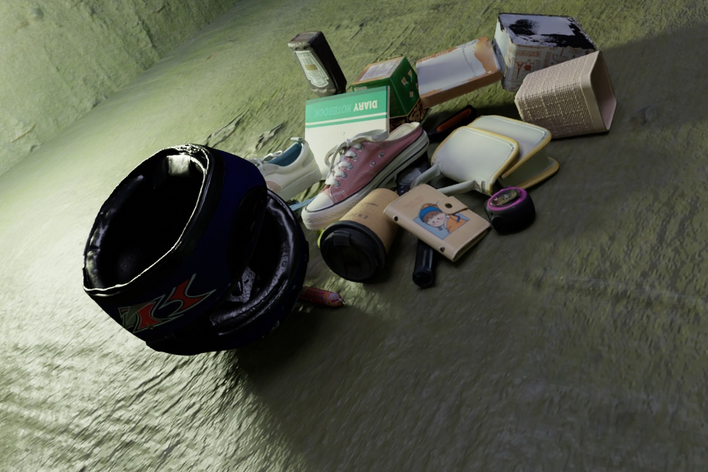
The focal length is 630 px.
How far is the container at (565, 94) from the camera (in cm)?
90.1
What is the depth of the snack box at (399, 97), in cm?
110.5
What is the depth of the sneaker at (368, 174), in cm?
94.9
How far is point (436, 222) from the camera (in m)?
0.803
